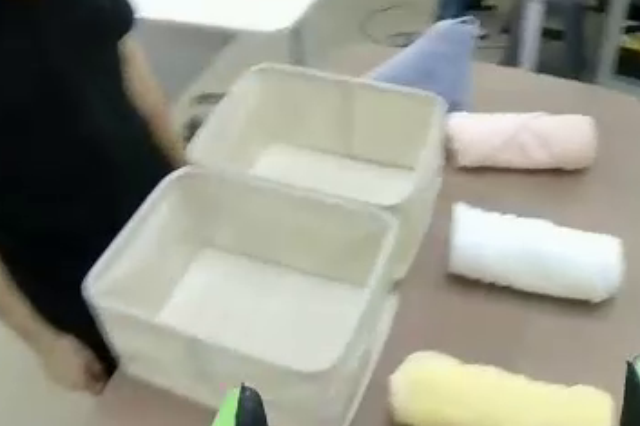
Question: Estimate the white roll at (x=533, y=256)'s real width, not how big it looks in the image. In centimetres, please. Round it.
Answer: 9 centimetres

Question: For the yellow roll at (x=490, y=406) and the white roll at (x=533, y=256), whose distance to the camera is larger?
Answer: the white roll

Question: How far is the white roll at (x=533, y=256) located from the yellow roll at (x=490, y=406)? In centimetres, please. Round it.
Answer: 21 centimetres

Question: Figure out the length of the white roll at (x=533, y=256). In centimetres, please. Round it.
Answer: 21 centimetres

